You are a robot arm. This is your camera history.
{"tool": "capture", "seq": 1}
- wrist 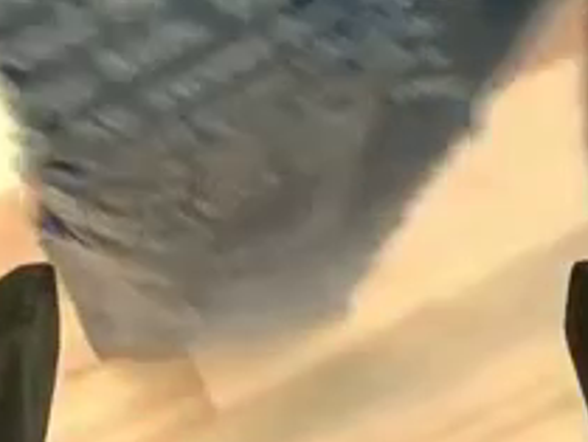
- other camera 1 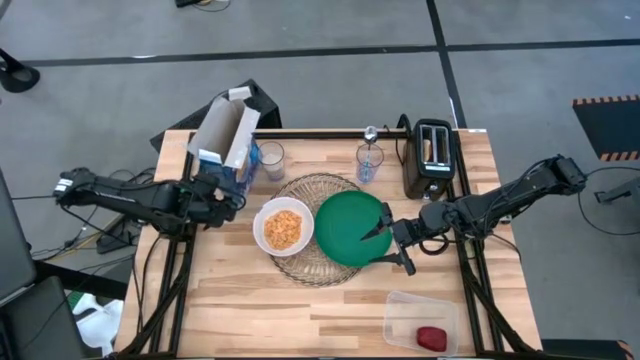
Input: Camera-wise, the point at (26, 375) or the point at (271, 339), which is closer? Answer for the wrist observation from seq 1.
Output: The point at (26, 375)
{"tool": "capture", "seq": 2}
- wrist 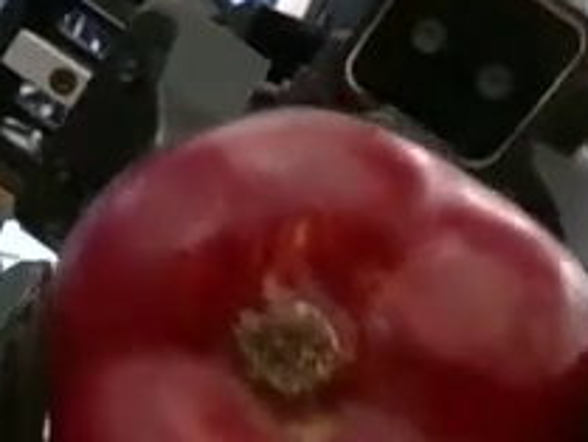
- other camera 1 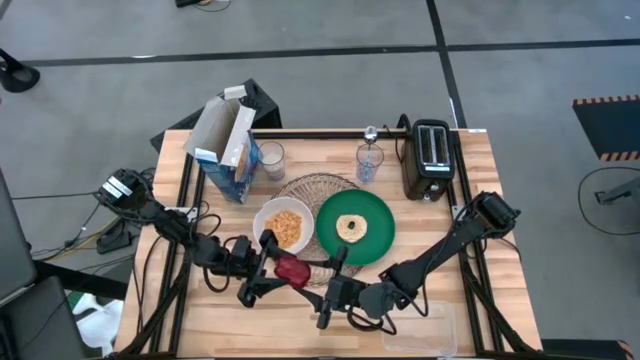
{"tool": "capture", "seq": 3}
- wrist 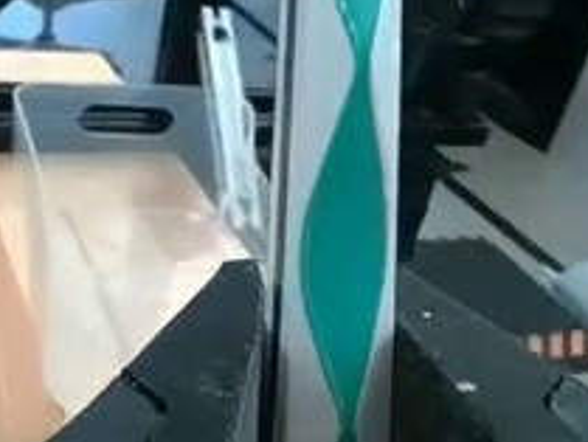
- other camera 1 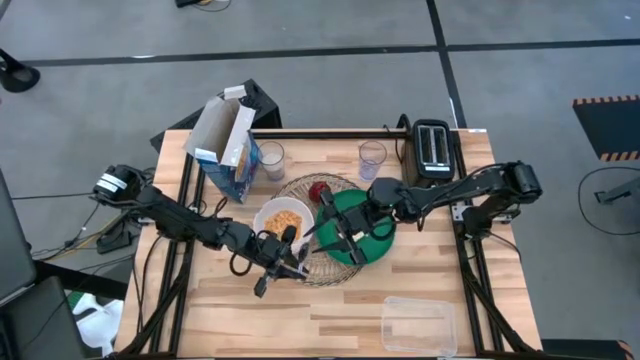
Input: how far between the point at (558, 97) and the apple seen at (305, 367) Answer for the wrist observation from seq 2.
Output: About 15.1cm
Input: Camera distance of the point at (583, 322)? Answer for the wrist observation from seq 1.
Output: About 10.7cm
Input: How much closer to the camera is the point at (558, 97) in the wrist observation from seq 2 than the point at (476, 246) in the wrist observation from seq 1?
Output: 3.7cm
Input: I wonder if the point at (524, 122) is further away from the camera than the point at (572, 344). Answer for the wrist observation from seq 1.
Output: Yes
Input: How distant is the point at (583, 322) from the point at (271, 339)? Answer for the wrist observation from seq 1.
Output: About 13.9cm
